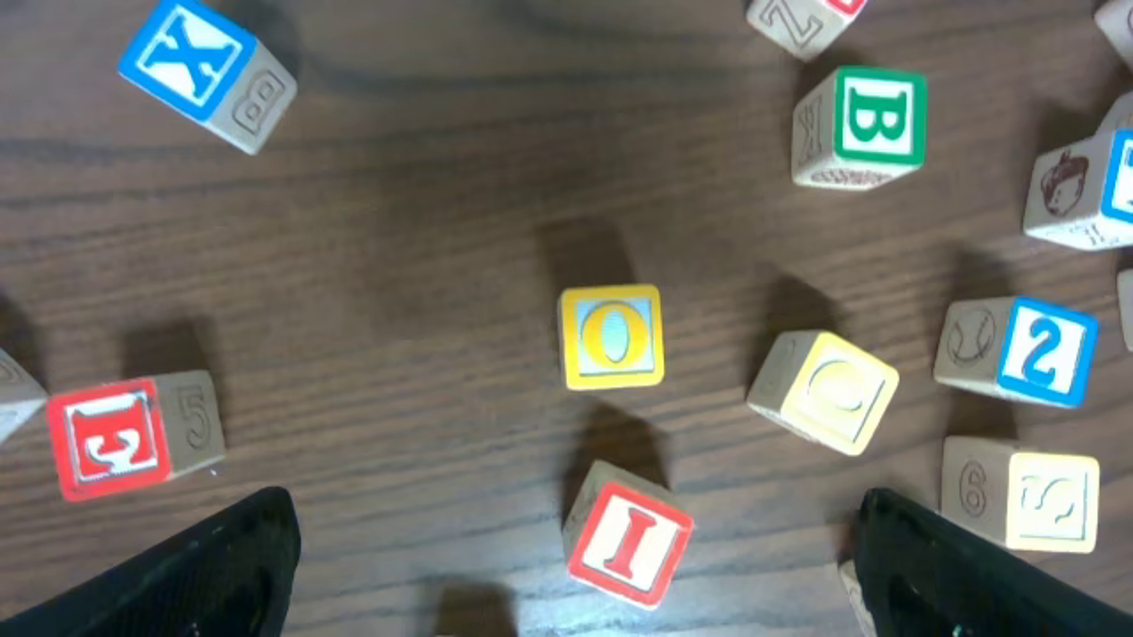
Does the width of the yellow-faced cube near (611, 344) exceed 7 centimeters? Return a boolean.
False
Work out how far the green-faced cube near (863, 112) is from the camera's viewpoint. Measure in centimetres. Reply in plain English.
It's roughly 17.9 centimeters from the lens.
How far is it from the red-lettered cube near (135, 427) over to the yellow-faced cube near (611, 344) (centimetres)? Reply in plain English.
Roughly 13.7 centimeters.
